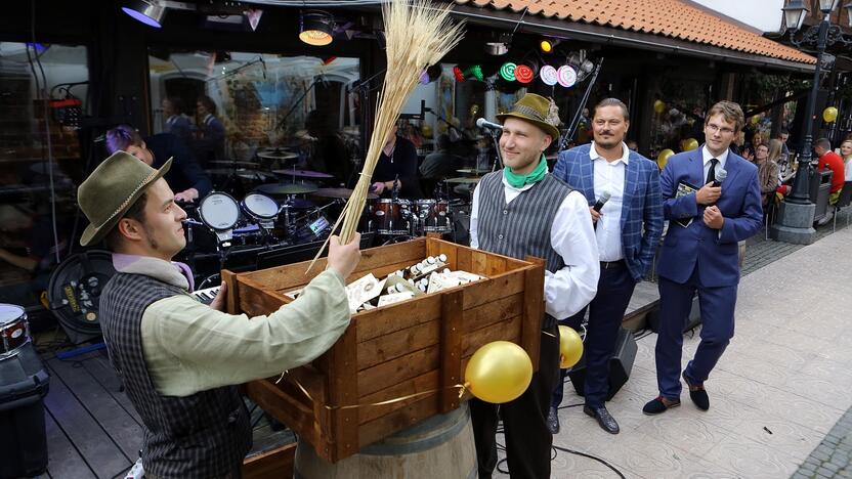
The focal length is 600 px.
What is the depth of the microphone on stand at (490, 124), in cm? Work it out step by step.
Edge pixels: (476, 120), (501, 129)
Physical size ≈ 19.8 cm
Apparent size = √((501 − 476)² + (129 − 120)²) = 27 px
Depth = focal length × physical size / apparent size = 600 × 19.8 / 27 = 440.0 cm
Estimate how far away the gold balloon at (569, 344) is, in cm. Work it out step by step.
Edge pixels: (566, 325), (567, 369)
Physical size ≈ 21.1 cm
Apparent size = √((567 − 566)² + (369 − 325)²) = 44 px
Depth = focal length × physical size / apparent size = 600 × 21.1 / 44 = 287.7 cm
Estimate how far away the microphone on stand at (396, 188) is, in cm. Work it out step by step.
Edge pixels: (397, 175), (394, 198)
Physical size ≈ 26.8 cm
Apparent size = √((397 − 394)² + (198 − 175)²) = 23 px
Depth = focal length × physical size / apparent size = 600 × 26.8 / 23 = 699.1 cm
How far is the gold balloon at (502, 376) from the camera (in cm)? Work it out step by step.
Edge pixels: (464, 372), (533, 372)
Physical size ≈ 22.7 cm
Apparent size = 533 − 464 = 69 px
Depth = focal length × physical size / apparent size = 600 × 22.7 / 69 = 197.4 cm
